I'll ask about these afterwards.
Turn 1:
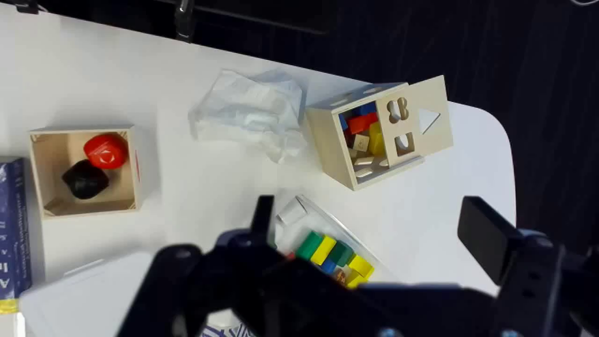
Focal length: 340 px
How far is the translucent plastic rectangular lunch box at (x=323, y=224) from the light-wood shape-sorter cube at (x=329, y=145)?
roughly 20.1 cm

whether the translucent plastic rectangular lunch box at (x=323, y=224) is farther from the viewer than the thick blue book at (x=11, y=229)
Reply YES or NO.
YES

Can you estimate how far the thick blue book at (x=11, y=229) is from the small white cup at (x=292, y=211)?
roughly 43.6 cm

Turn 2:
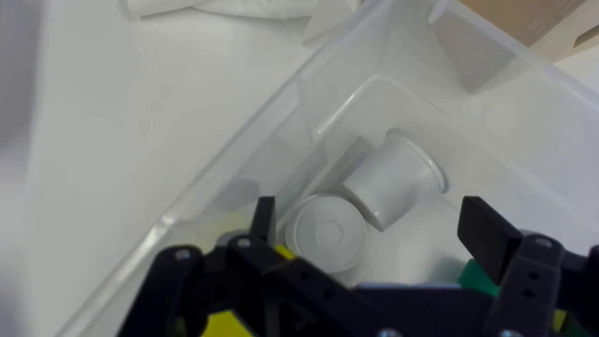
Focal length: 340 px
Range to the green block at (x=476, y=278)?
roughly 20.1 cm

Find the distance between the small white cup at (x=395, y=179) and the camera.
roughly 19.0 cm

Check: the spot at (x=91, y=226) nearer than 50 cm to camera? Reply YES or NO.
YES

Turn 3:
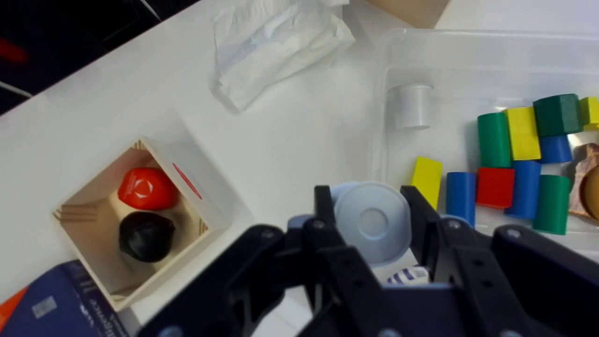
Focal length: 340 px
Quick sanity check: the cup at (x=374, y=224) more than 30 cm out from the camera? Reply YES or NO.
NO

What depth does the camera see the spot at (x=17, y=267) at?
roughly 43.4 cm

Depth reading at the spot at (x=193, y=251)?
roughly 37.9 cm

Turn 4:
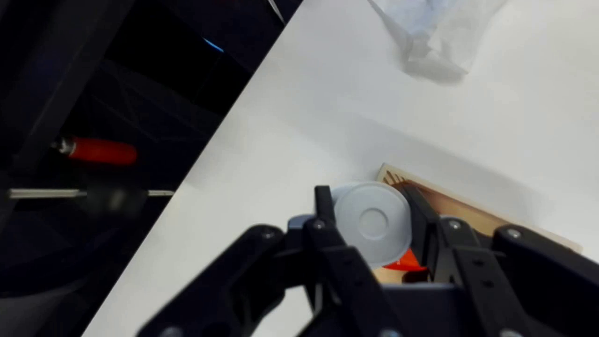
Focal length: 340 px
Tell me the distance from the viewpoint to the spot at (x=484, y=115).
roughly 29.0 cm

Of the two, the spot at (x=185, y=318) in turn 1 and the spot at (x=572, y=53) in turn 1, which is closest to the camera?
the spot at (x=185, y=318) in turn 1

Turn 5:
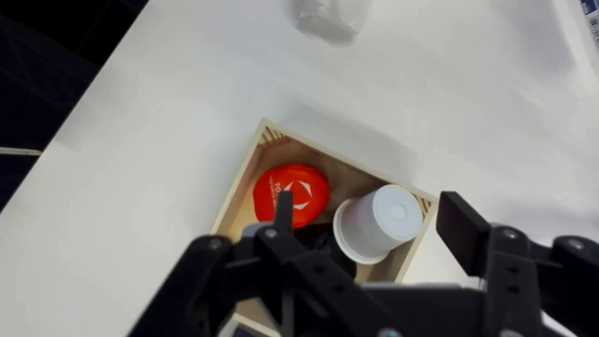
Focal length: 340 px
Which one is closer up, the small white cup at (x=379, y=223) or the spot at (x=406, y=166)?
the small white cup at (x=379, y=223)

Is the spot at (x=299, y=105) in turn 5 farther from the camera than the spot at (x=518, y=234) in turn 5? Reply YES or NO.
YES

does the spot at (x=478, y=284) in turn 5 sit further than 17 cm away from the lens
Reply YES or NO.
YES

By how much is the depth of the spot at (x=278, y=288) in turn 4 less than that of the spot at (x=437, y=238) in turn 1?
70.3 cm

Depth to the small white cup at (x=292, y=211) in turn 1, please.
roughly 64.8 cm

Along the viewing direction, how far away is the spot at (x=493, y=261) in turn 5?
roughly 9.7 cm

